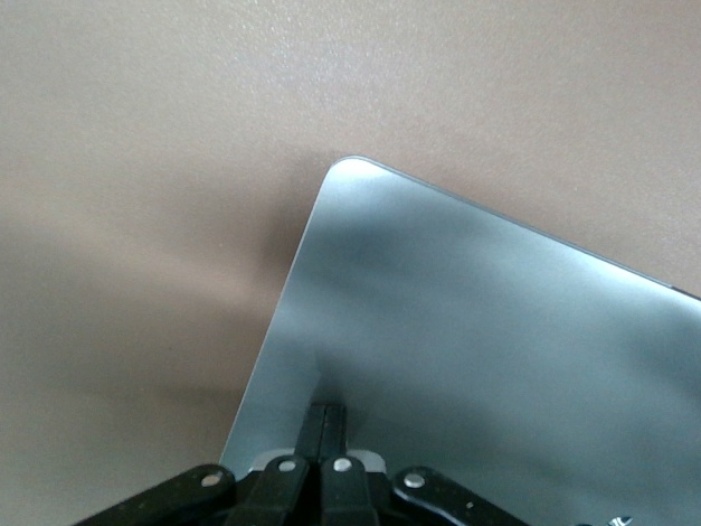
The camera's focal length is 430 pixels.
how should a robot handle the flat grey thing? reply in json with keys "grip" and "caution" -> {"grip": "hold it gently by an edge", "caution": "avoid scraping the smooth surface with the hard gripper parts"}
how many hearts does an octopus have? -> An octopus has three hearts.
Could you work out the distance between point [522, 161] and the point at pixel [472, 319]? -> approx. 6 cm
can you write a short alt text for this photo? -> A black gripper reaches in beside a smooth, grey, round-cornered panel on a plain beige surface.
Give me the range from the camera to the point at pixel [472, 319]. -> approx. 15 cm
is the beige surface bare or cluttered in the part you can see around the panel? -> bare, nothing else on it
